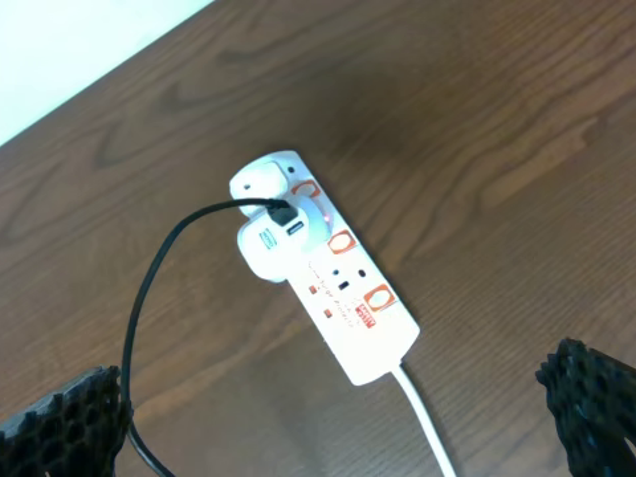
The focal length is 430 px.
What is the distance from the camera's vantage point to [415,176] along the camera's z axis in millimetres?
379

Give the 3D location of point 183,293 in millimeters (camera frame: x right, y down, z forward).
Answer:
(-123, 50, 393)

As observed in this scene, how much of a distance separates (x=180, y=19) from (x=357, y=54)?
0.671 ft

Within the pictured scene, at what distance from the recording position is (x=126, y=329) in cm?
39.5

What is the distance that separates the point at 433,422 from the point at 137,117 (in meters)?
0.406

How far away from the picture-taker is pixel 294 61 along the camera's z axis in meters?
0.430

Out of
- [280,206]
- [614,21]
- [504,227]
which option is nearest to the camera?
[280,206]

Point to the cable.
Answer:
[134,318]

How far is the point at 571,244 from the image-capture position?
34.0 cm

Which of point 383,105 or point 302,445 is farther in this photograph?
point 383,105

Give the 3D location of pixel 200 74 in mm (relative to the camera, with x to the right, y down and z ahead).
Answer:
(-123, -171, 448)

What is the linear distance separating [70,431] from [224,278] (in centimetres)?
31.1

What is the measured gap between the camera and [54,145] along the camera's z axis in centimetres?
46.3

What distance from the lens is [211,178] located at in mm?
416

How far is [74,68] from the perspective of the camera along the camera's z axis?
45.0 centimetres

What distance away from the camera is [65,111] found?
1.544 ft

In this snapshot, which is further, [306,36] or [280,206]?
[306,36]

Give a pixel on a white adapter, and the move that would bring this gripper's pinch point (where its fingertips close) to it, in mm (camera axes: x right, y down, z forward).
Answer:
[266, 241], offset (-38, -32, 231)

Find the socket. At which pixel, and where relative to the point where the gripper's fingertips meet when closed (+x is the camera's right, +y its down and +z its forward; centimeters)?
(329, 286), offset (0.9, 0.4, 24.8)

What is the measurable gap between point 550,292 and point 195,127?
35.6cm
